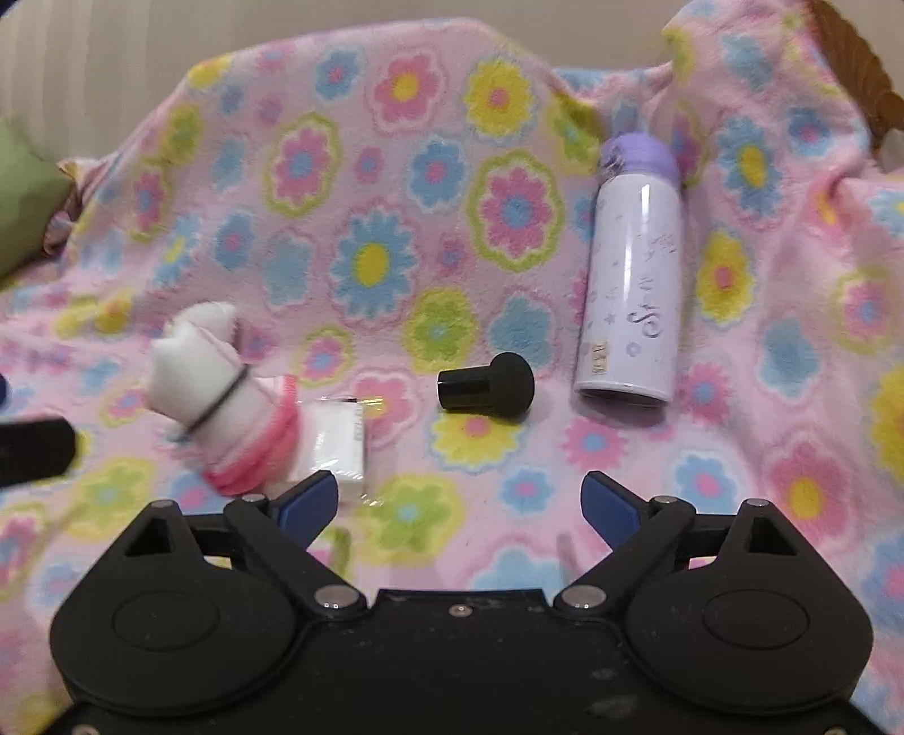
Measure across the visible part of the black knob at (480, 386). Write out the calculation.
Actual size ≈ 5.7 cm
Edges: (437, 386), (534, 386)
Size in pixels = 534 - 437 = 97 px
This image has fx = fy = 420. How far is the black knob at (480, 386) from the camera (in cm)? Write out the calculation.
Depth = focal length · actual size / size in pixels = 420 · 5.7 / 97 = 24.7 cm
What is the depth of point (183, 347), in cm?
15.1
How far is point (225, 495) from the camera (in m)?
0.190
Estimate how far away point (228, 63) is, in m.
0.252
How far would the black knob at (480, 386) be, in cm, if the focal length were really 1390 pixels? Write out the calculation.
Depth = focal length · actual size / size in pixels = 1390 · 5.7 / 97 = 81.7 cm
